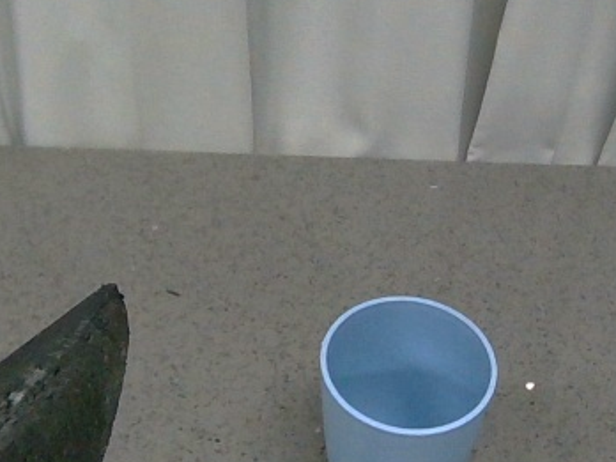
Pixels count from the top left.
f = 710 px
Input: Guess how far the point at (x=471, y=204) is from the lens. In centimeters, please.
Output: 60.1
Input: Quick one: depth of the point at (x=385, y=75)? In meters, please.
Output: 0.598
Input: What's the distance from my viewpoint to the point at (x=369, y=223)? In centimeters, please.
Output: 57.5
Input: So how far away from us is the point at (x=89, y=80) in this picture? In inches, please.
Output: 24.3
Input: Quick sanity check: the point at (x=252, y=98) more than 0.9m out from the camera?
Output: No.
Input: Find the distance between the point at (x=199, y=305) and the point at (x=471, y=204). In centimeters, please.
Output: 25.0
